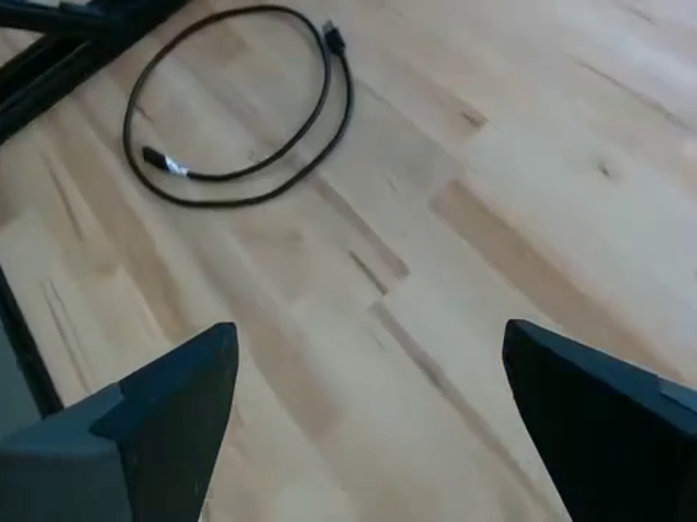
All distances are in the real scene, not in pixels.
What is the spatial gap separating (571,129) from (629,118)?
0.138ft

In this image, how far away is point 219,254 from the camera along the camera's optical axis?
384mm

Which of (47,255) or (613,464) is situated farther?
(47,255)

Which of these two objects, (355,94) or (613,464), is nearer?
(613,464)

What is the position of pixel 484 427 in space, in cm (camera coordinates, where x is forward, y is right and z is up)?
(30.3, 8.6, -10.6)

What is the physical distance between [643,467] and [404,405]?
257 millimetres

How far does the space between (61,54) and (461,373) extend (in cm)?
52.1

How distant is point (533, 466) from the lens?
11.43 inches

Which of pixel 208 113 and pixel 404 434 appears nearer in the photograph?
pixel 404 434

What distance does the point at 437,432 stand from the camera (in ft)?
1.004

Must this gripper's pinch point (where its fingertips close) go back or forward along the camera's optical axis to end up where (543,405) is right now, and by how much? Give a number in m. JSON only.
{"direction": "back", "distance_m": 0.018}

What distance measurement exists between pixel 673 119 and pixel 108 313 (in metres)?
0.465

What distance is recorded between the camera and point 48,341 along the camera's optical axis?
1.259 feet

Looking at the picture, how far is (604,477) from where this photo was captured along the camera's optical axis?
0.248 ft

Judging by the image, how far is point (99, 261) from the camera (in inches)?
15.87

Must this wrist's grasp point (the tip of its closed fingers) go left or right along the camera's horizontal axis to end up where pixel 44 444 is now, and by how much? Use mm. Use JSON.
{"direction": "left", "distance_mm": 41}

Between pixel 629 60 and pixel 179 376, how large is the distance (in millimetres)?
435

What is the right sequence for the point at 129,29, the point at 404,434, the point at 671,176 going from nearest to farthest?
1. the point at 404,434
2. the point at 671,176
3. the point at 129,29

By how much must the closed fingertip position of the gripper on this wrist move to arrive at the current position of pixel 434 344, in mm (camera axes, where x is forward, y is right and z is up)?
(218, 53, -39)

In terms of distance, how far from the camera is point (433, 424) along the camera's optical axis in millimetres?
309

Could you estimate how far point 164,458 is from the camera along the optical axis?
67 millimetres

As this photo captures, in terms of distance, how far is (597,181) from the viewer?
349 mm

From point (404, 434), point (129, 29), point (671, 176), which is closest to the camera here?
point (404, 434)

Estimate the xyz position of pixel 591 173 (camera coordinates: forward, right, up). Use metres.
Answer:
(0.352, 0.178, 0.065)

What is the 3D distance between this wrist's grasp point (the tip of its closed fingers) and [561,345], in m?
0.039

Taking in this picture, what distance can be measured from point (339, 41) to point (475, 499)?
388 millimetres

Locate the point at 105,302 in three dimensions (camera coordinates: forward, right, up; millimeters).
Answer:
(387, -204, -35)
